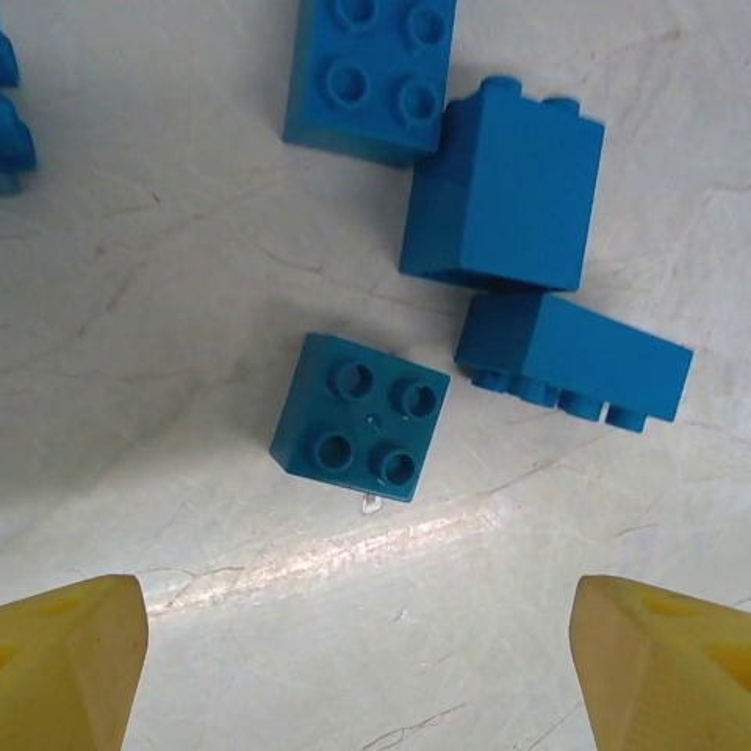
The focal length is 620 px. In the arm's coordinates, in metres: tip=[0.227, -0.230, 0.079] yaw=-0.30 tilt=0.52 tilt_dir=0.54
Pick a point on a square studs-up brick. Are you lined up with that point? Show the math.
Square studs-up brick: pixel (362, 416)
Going straight down, the gripper lands at: (264, 503)
Gap right in the picture: about 0.018 m
Gap up in the picture: about 0.023 m
Picture right, in the arm's axes = (cos(yaw), sin(yaw)) = (cos(-0.30), sin(-0.30)) = (0.955, -0.296)
Picture up, in the arm's axes = (-sin(yaw), cos(yaw)) = (0.296, 0.955)
Move = gap right * picture right + gap up * picture up = 0.018 * (0.955, -0.296) + 0.023 * (0.296, 0.955) = (0.024, 0.017) m
New position = tip + move = (0.227, -0.230) + (0.024, 0.017) = (0.251, -0.213) m
Distance to move = sqrt(0.024^2 + 0.017^2) = 0.029 m
Lined up (within 0.02 m)? 0.029 >= 0.02, so no
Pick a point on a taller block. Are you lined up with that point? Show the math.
Taller block: pixel (504, 185)
Going straight down, the gripper lands at: (264, 503)
Gap right in the picture: about 0.045 m
Gap up in the picture: about 0.072 m
Picture right, in the arm's axes = (cos(yaw), sin(yaw)) = (cos(-0.30), sin(-0.30)) = (0.955, -0.296)
Picture up, in the arm's axes = (-sin(yaw), cos(yaw)) = (0.296, 0.955)
Move = gap right * picture right + gap up * picture up = 0.045 * (0.955, -0.296) + 0.072 * (0.296, 0.955) = (0.064, 0.055) m
New position = tip + move = (0.227, -0.230) + (0.064, 0.055) = (0.291, -0.175) m
Distance to move = sqrt(0.064^2 + 0.055^2) = 0.084 m
Lined up (within 0.02 m)? 0.084 >= 0.02, so no
